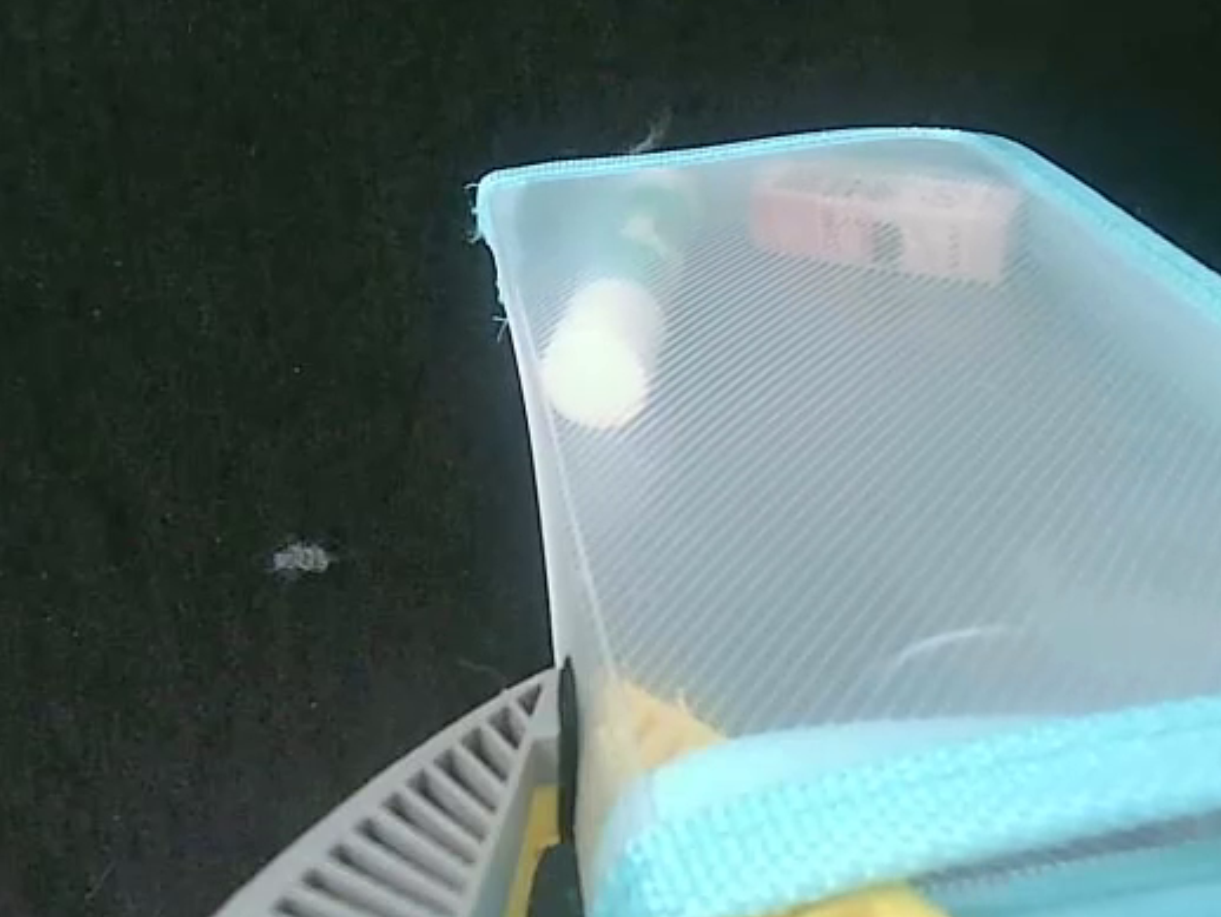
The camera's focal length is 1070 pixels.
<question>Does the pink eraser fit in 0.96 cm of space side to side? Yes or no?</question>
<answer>No.</answer>
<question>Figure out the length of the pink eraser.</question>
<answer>~6.0 cm.</answer>
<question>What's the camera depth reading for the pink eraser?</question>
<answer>~25.9 cm.</answer>
